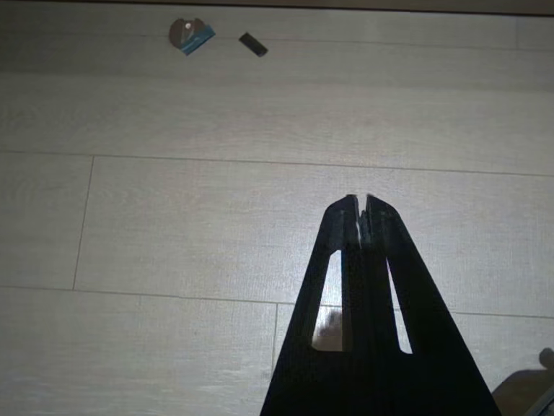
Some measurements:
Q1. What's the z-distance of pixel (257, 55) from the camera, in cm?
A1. approx. 73.3 cm

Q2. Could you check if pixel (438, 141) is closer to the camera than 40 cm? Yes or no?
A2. no

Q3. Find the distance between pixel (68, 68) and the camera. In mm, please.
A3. approx. 763 mm

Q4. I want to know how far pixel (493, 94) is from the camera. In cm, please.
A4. approx. 67.2 cm

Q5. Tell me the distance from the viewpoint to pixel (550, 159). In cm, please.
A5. approx. 64.0 cm

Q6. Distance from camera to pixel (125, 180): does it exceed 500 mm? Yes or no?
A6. yes

